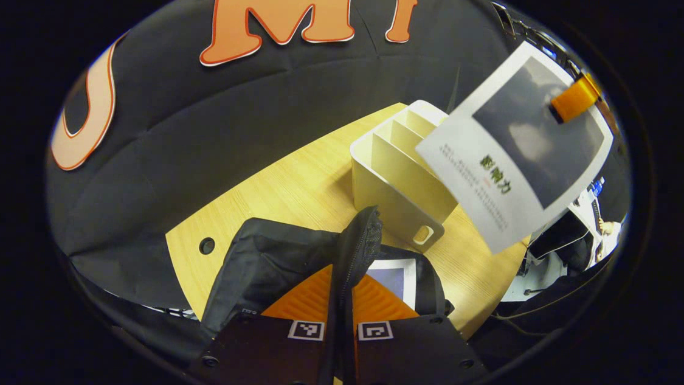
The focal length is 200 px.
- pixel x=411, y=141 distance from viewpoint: 44.6 cm
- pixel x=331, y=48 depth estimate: 38.7 cm
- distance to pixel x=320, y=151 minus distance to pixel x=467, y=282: 30.0 cm
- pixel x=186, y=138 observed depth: 32.0 cm
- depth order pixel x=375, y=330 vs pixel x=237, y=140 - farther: pixel x=237, y=140
